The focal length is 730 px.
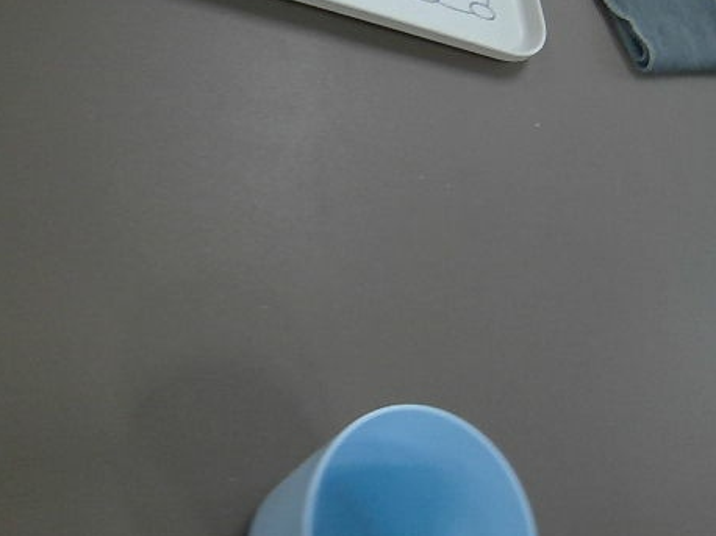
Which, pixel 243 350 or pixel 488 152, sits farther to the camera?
pixel 488 152

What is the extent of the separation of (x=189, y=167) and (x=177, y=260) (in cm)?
4.5

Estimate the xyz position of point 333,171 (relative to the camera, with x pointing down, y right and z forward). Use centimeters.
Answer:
(-4.6, -1.2, 34.6)

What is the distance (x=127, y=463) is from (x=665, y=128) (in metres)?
0.364

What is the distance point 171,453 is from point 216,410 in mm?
23

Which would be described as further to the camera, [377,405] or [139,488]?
[377,405]

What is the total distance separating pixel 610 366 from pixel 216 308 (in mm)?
195

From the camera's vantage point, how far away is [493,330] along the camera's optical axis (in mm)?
345

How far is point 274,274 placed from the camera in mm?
314

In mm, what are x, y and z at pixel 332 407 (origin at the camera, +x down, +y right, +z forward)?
(57, -11, 301)

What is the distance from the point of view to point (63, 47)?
318 mm

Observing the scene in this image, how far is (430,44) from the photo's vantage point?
40.3 centimetres

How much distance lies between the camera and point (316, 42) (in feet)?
1.222

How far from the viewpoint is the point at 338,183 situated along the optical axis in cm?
34.4

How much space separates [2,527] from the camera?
9.56 inches

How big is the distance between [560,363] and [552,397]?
18 millimetres

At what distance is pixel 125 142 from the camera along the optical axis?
31.1cm

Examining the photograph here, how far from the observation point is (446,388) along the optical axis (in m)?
0.324

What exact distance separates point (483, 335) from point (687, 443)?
116 millimetres

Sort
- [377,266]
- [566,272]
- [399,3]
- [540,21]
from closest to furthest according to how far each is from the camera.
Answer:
[377,266] < [566,272] < [399,3] < [540,21]

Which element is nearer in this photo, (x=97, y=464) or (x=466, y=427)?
(x=466, y=427)

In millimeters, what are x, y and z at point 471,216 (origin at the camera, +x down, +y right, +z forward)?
(-26, 57, 366)

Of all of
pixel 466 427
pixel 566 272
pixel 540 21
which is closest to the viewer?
pixel 466 427
